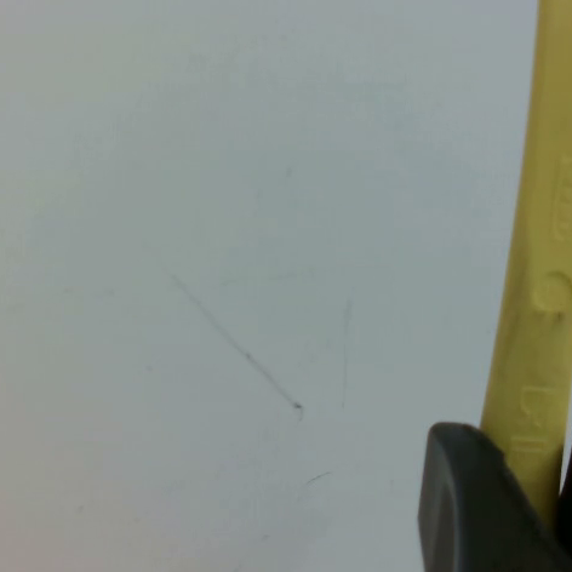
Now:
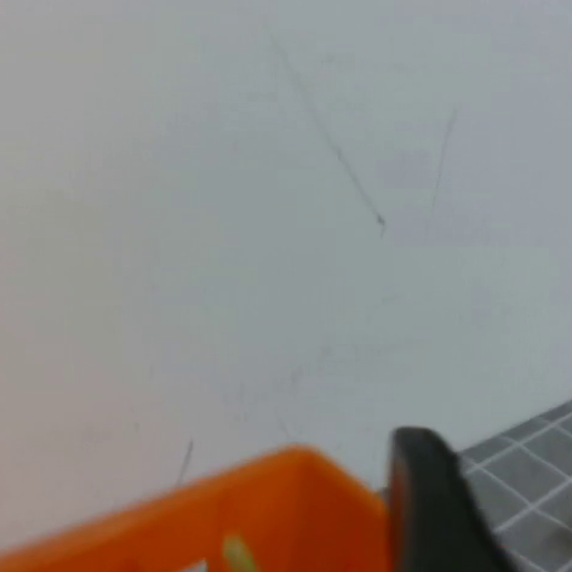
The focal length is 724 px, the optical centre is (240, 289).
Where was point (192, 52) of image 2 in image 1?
[100, 276]
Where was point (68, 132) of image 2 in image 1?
out of view
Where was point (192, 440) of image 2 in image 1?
out of view
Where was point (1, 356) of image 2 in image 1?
out of view
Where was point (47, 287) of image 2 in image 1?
out of view
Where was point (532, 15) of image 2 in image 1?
[406, 197]
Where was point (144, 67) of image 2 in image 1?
[57, 295]
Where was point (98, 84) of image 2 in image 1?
[15, 316]
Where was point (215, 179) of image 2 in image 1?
[134, 382]
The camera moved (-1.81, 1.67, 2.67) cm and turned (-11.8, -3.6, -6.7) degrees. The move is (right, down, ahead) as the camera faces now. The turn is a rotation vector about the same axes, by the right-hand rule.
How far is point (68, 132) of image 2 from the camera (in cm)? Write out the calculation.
In image 1: out of view, so can't triangulate
Estimated depth ≈ 27.6 cm
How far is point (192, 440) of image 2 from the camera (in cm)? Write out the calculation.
In image 1: out of view, so can't triangulate
Estimated depth ≈ 37.1 cm
